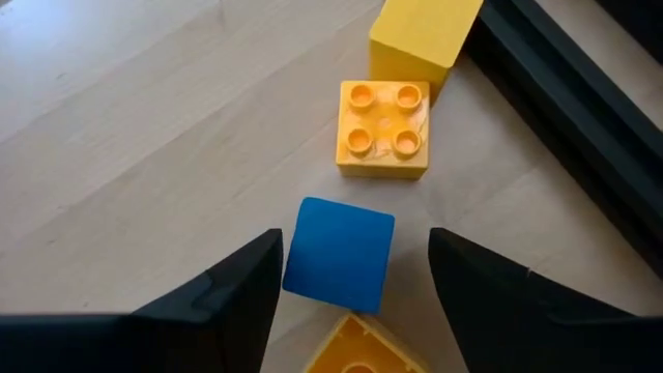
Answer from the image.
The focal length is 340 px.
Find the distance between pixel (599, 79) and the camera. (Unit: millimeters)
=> 114mm
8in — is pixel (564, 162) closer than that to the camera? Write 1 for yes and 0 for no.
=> 1
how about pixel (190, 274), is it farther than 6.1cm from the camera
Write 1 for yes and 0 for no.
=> 1
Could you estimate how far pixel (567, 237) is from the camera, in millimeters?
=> 125mm
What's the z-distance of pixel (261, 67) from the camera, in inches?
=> 6.0in
